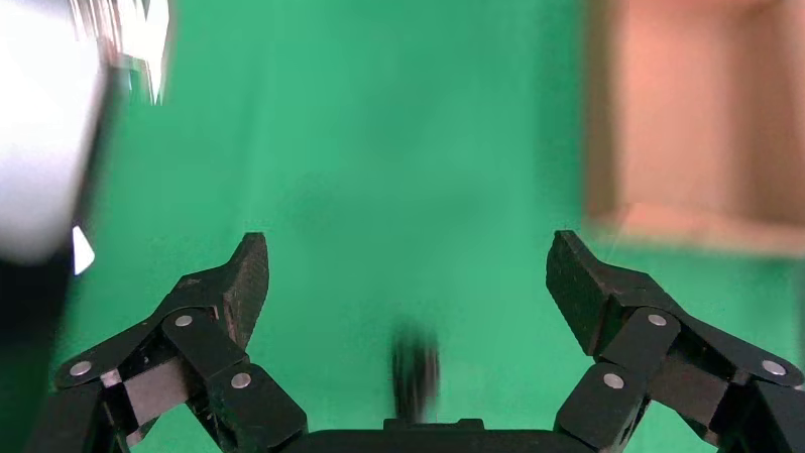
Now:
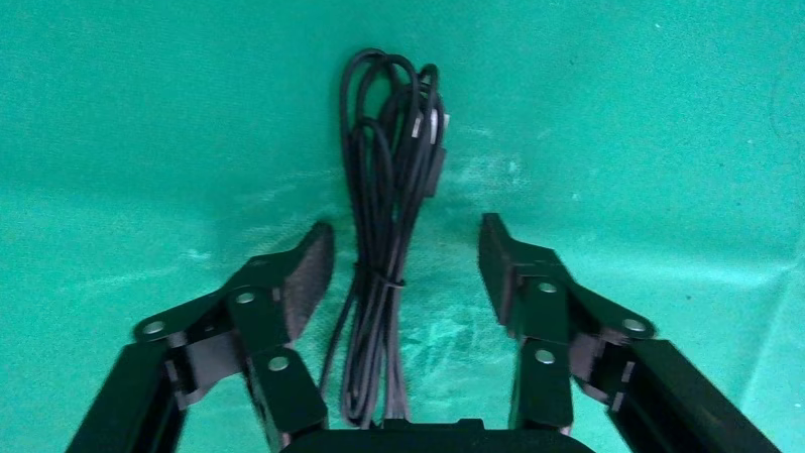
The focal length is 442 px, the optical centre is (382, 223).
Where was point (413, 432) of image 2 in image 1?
on the gripper
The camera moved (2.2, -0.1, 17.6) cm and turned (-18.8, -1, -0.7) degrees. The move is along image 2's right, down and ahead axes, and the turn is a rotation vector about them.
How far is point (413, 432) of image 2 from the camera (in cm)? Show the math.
Same point in image 1: it moves with the camera, so can't triangulate
Depth ≈ 7.3 cm
